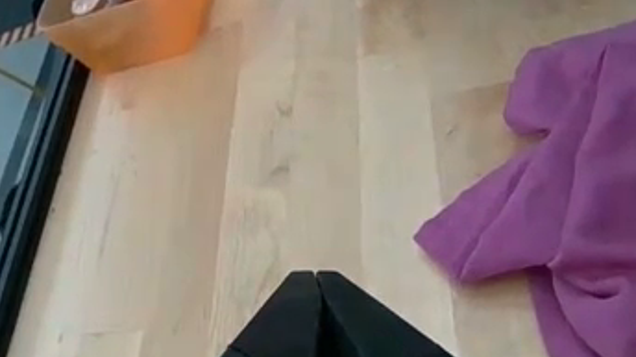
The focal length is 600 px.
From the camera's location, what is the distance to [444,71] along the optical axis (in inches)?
15.62

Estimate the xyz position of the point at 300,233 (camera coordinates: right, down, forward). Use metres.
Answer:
(-0.012, 0.034, 0.366)

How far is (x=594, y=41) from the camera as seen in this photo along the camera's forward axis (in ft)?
1.115

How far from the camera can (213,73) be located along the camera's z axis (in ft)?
1.563

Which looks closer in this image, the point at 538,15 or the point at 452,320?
the point at 452,320

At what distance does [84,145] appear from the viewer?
1.589ft

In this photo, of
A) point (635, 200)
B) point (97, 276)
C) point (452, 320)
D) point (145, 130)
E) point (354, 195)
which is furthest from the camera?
point (145, 130)

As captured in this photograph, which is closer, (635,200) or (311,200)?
(635,200)

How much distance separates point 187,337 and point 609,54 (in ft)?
0.906

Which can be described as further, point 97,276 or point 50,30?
point 50,30

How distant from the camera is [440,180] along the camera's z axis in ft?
1.160

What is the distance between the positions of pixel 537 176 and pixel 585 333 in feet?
0.256

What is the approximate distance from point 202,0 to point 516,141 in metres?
0.300

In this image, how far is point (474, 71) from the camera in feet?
1.274

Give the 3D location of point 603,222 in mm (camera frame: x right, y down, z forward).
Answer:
(124, 20, 273)

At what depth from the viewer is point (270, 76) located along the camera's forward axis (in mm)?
452

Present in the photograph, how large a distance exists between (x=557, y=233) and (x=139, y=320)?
24.7 centimetres

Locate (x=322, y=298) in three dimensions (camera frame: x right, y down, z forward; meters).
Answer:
(0.001, 0.019, 0.092)

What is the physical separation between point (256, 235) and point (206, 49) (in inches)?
7.74

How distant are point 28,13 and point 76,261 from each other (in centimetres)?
239.6

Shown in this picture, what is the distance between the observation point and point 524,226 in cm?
29.2

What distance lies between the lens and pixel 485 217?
1.021ft

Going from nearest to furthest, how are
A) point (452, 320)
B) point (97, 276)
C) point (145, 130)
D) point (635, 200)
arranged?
point (635, 200)
point (452, 320)
point (97, 276)
point (145, 130)
